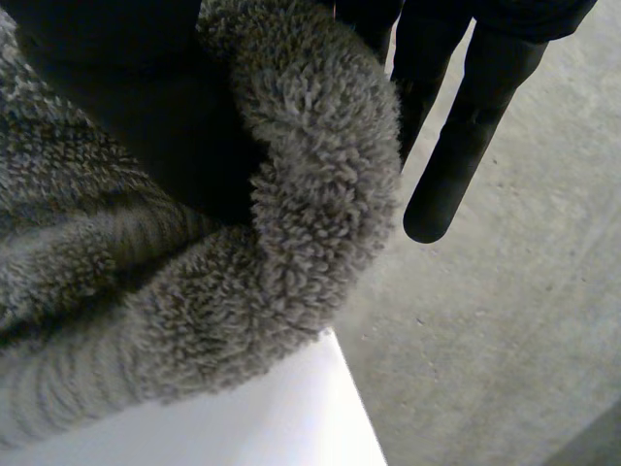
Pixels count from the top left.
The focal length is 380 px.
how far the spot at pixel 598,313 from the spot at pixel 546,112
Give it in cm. 41.9 centimeters.
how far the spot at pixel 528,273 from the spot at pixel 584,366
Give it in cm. 29.1 centimeters.
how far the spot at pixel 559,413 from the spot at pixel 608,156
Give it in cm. 54.8 centimeters.
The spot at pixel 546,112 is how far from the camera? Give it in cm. 54.4 centimeters.
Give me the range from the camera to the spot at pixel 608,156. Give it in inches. 23.2 inches.
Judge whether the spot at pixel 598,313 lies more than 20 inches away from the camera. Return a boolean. True
